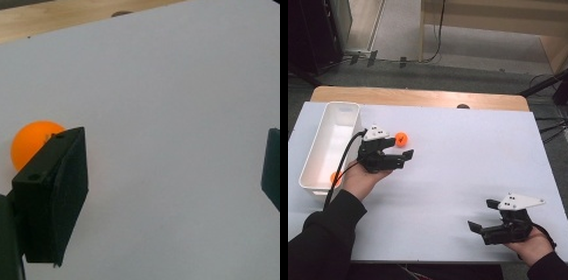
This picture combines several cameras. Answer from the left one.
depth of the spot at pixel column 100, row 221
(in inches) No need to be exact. 7 in
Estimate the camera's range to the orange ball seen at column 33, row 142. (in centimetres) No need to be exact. 17 cm
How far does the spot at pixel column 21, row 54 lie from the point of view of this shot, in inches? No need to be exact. 11 in
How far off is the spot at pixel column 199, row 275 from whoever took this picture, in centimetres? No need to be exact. 17 cm
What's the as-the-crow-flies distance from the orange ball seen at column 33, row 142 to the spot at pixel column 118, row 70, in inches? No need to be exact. 6 in
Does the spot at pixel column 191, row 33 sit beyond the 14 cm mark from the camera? yes
